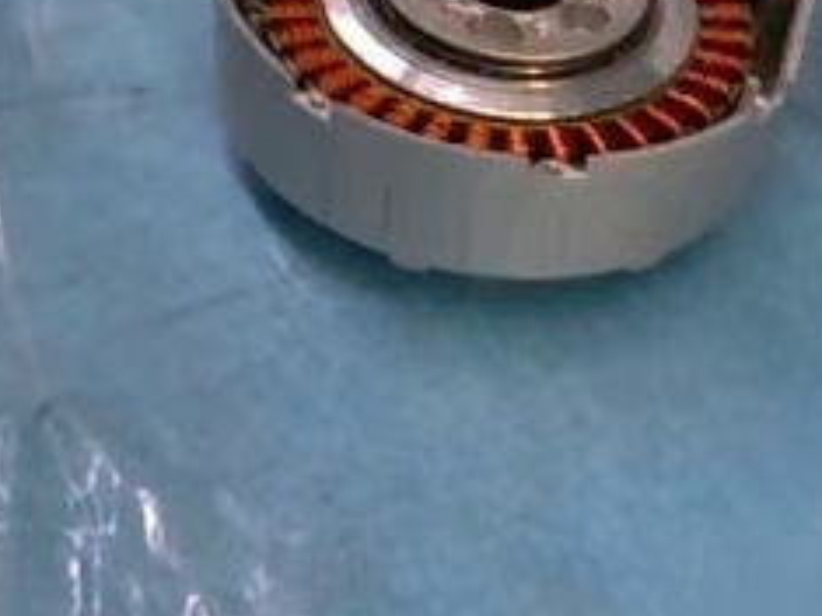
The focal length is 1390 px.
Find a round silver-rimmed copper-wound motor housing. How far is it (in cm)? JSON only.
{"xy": [508, 33], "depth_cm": 20.9}
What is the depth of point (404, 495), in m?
0.191
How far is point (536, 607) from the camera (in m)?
0.181
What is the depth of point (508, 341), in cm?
20.8
